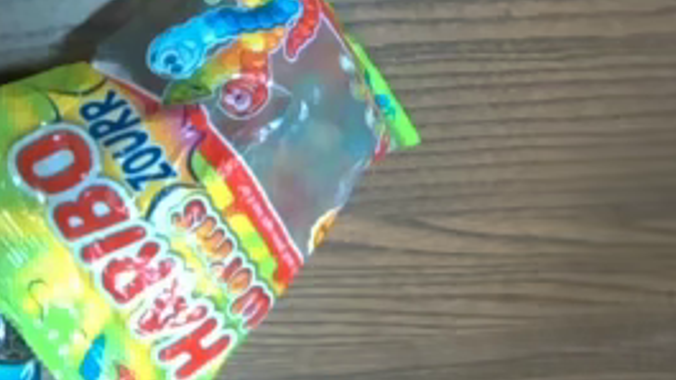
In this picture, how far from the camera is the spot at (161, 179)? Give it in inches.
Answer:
10.2 in.
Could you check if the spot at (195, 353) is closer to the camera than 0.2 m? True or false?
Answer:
False.
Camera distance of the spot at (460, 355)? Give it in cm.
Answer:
41.9 cm.
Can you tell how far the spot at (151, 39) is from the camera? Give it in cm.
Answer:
28.0 cm.
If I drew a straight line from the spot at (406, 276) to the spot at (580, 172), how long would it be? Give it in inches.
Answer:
4.4 in.
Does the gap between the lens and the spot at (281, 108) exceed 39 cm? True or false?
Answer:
False.
